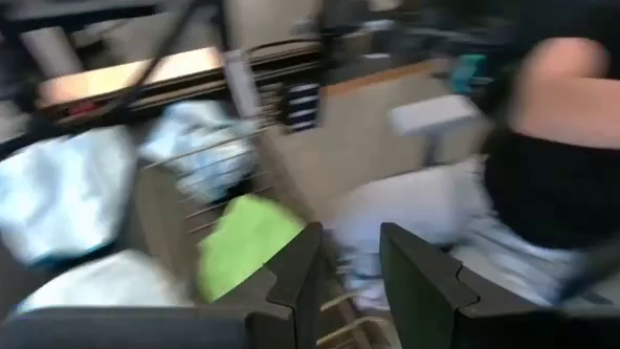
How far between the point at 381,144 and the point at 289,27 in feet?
4.20

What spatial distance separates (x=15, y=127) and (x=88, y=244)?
0.995ft

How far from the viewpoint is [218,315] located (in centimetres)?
3.5

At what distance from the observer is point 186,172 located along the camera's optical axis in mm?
611

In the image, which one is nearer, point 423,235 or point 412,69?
point 423,235

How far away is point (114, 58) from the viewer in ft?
7.03

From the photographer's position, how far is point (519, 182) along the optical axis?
0.68m

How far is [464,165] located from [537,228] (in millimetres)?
243

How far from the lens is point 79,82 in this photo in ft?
2.44

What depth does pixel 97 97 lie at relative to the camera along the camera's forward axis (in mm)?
705

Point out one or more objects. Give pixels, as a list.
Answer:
- person [571,143]

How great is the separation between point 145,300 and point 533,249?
78.9 cm

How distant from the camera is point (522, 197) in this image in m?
0.68

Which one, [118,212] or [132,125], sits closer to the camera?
[118,212]

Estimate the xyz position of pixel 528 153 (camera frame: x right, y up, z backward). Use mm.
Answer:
(428, 41, -646)

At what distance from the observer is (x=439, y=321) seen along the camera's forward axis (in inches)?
2.50

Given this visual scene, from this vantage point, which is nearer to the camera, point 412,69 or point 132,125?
point 132,125

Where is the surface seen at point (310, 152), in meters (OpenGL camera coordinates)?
(0.005, 0.120, -1.869)
